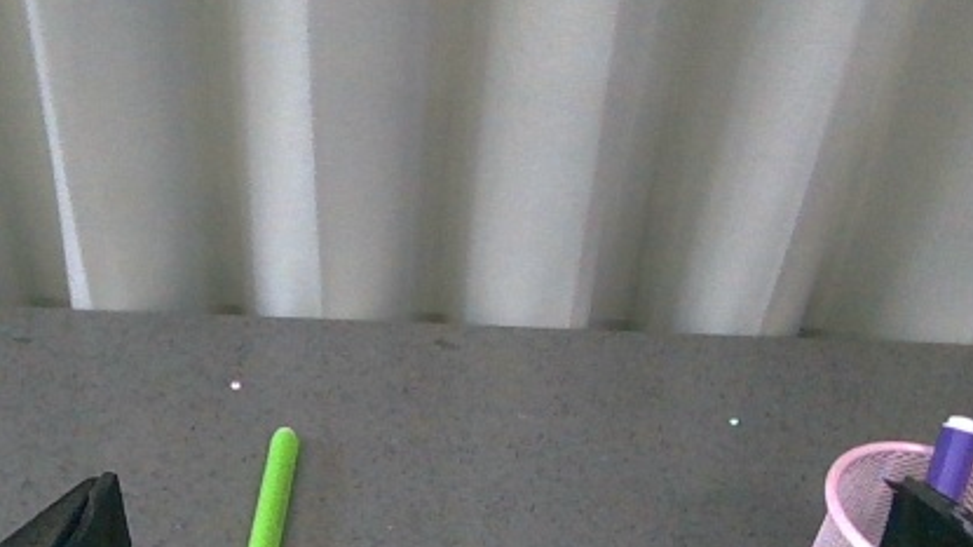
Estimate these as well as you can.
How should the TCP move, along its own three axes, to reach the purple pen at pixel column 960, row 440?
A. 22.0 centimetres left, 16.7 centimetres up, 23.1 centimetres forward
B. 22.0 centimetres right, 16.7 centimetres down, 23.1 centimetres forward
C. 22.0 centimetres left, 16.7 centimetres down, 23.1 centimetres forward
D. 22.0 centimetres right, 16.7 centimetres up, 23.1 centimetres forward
B. 22.0 centimetres right, 16.7 centimetres down, 23.1 centimetres forward
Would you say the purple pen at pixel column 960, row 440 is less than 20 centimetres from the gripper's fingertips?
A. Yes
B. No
B. No
